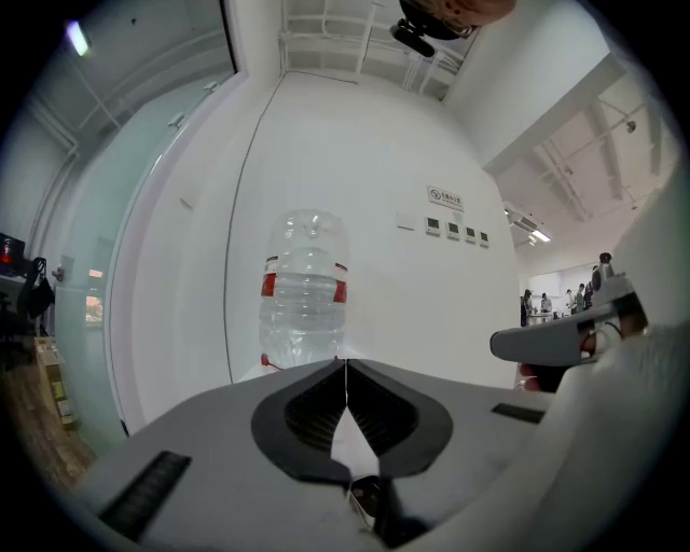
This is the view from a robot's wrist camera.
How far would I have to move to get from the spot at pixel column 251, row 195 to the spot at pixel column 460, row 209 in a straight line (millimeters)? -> 1177 mm
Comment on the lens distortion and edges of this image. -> The view is strongly curved like a fisheye shot, with dark corners around the frame.
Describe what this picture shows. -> A gripper points toward a large clear plastic water bottle with red labels in front of a white wall, with a glass panel on the left and people in a room in the distance on the right.
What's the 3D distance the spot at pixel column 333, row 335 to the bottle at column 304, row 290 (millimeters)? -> 149 mm
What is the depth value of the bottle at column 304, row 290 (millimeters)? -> 385 mm
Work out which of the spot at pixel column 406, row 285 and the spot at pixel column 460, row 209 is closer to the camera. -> the spot at pixel column 406, row 285
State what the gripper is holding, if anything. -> Nothing that can be seen
